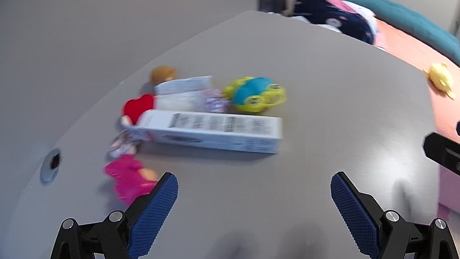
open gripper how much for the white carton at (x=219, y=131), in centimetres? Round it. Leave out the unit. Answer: 3
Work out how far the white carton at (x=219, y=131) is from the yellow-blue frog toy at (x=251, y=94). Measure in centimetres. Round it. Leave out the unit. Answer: 6
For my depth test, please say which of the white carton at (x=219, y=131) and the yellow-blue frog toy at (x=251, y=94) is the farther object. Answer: yellow-blue frog toy
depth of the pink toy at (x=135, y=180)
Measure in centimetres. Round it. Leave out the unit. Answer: 14
